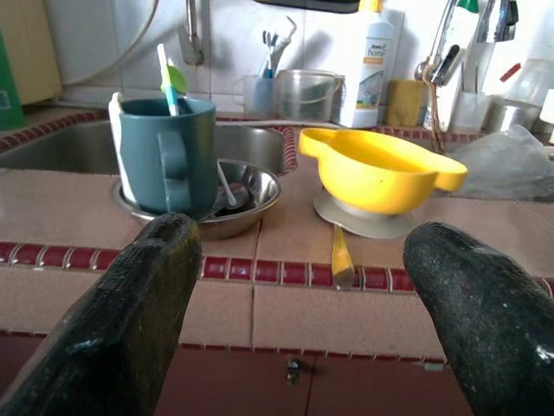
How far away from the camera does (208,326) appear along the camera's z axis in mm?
266

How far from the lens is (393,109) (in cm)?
71.6

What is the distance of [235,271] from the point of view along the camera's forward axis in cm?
25.0

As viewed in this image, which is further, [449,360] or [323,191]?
[323,191]

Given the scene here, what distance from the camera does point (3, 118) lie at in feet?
1.697

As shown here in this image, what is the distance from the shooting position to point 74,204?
0.321 m

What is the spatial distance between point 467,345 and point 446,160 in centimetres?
27.5

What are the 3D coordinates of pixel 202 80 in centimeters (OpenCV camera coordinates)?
(-15.9, -26.4, 72.7)

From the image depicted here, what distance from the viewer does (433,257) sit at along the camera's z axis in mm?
87

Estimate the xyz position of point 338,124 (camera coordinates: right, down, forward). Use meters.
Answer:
(0.118, -0.161, 0.683)

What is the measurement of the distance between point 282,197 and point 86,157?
0.474m

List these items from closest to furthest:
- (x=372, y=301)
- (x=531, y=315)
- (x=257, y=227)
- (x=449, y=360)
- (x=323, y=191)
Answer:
(x=531, y=315) → (x=449, y=360) → (x=372, y=301) → (x=257, y=227) → (x=323, y=191)

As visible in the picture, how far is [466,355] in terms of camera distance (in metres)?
0.073

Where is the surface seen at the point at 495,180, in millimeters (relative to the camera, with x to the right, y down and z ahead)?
(357, -42, 569)

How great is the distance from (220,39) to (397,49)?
1.173ft

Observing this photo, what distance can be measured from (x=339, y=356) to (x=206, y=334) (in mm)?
107

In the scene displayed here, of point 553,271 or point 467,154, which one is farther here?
point 467,154

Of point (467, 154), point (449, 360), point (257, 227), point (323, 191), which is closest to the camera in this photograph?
point (449, 360)

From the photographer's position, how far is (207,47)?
0.700 metres

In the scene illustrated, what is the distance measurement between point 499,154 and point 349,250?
466 millimetres

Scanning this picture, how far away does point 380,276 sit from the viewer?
252 mm

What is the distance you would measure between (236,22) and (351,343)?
63.9cm

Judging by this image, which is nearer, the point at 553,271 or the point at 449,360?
the point at 449,360
